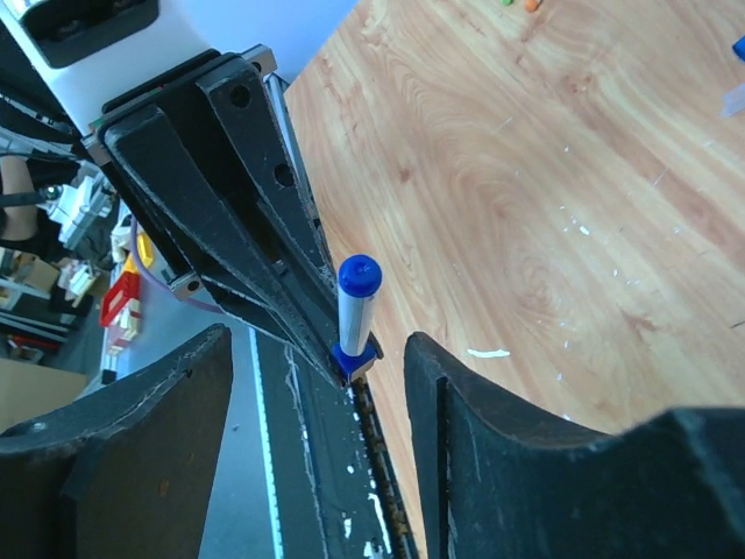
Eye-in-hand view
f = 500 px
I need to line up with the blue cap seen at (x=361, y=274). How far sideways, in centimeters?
1.2cm to the right to line up with the blue cap seen at (x=361, y=274).
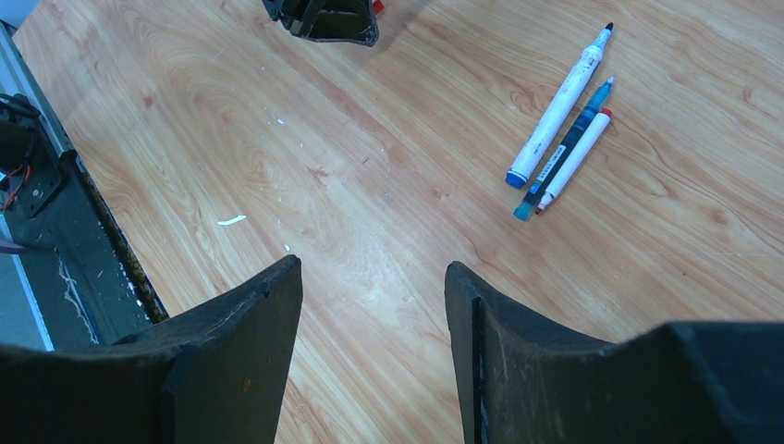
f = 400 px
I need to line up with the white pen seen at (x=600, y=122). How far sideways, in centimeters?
15.3cm to the right to line up with the white pen seen at (x=600, y=122).
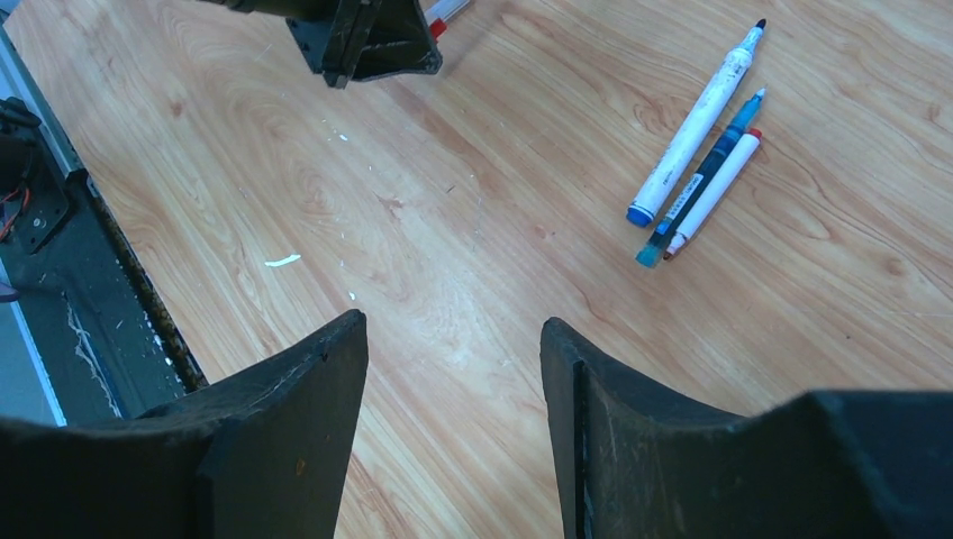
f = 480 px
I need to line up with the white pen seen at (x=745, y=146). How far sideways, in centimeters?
15.7cm to the right to line up with the white pen seen at (x=745, y=146).
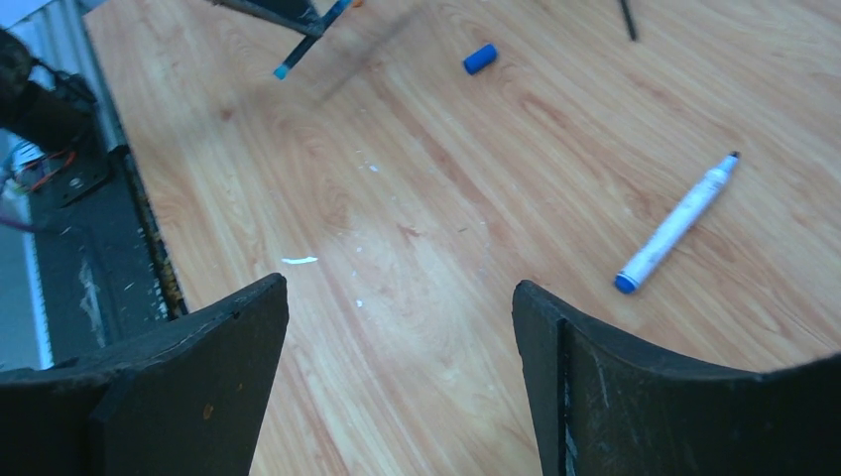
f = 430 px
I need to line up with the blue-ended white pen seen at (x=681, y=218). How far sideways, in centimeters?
19.4cm to the right to line up with the blue-ended white pen seen at (x=681, y=218).
